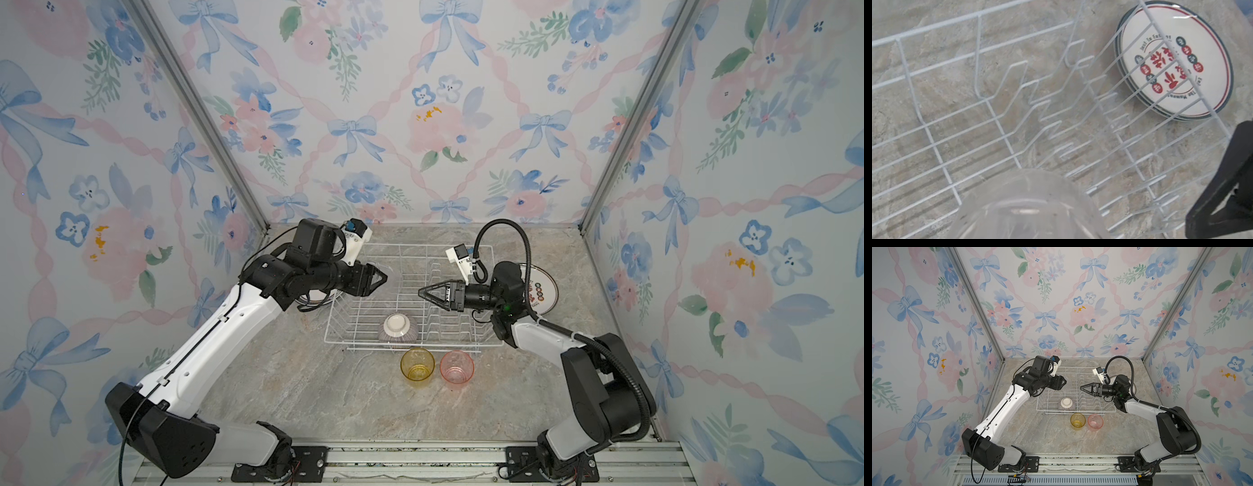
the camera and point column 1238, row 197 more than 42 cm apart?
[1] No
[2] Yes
1
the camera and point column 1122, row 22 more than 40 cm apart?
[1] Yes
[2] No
1
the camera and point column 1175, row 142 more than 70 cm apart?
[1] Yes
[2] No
2
